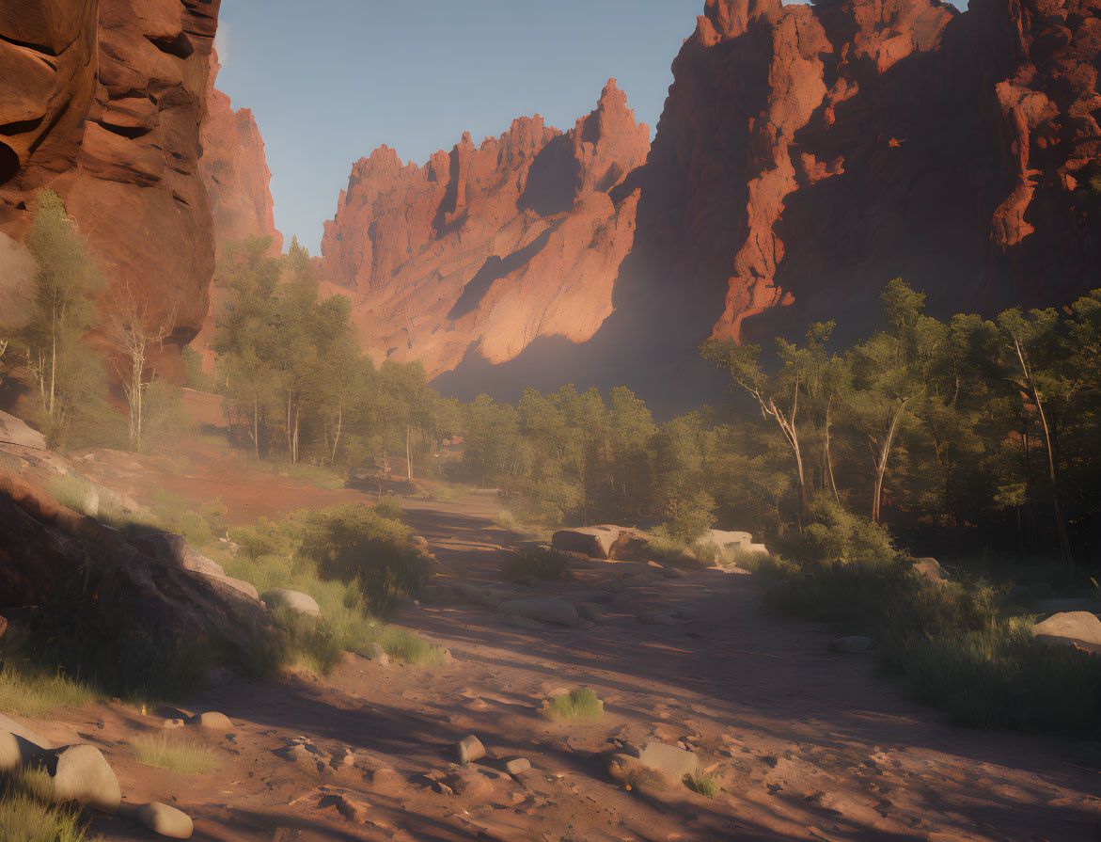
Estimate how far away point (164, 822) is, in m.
2.955
